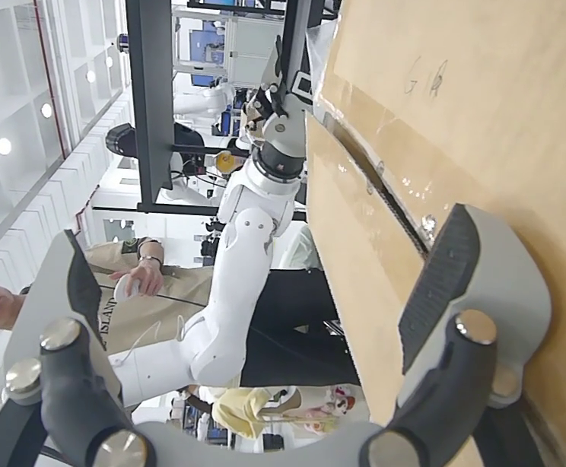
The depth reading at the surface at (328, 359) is 1053 mm.
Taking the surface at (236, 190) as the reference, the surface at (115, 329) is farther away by 513 mm.
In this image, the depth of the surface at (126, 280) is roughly 1006 mm.
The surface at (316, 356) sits 1045 mm from the camera.
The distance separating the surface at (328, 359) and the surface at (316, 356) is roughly 34 mm.
